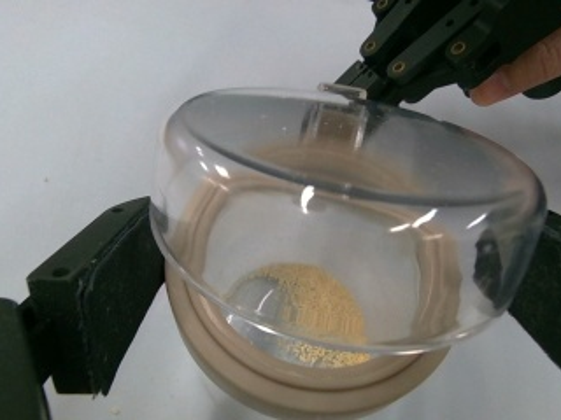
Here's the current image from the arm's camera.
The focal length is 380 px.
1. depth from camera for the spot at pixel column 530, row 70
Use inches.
5.9 in
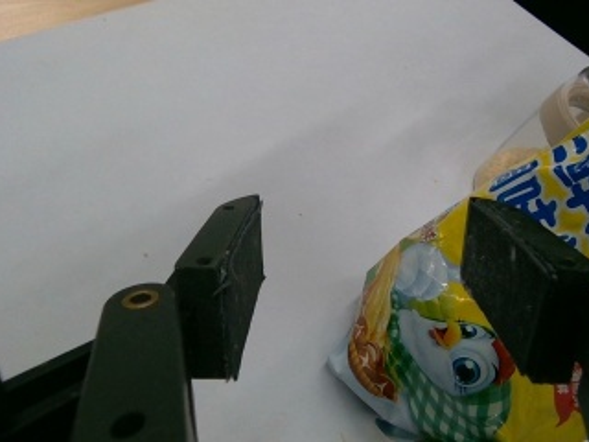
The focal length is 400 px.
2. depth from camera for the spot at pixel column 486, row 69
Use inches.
16.2 in
